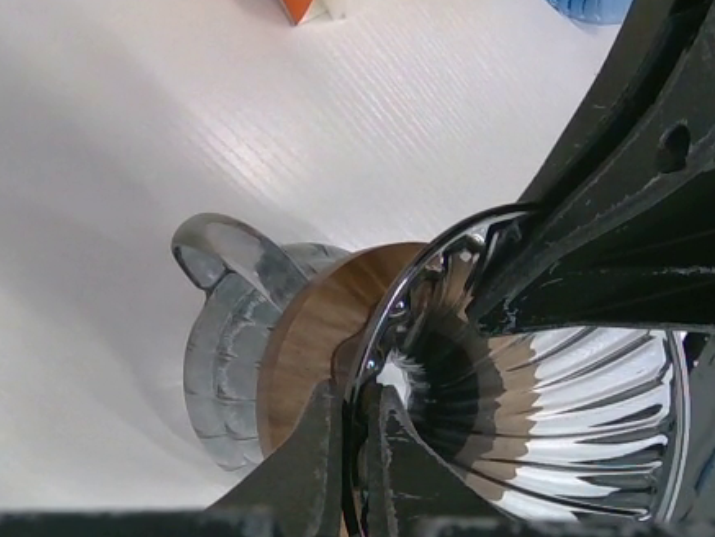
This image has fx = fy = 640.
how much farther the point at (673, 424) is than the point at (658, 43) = 0.06 m
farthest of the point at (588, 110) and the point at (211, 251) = the point at (211, 251)
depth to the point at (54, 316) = 0.25 m
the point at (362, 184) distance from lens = 0.32 m
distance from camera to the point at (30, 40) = 0.25 m
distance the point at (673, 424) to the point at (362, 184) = 0.18 m
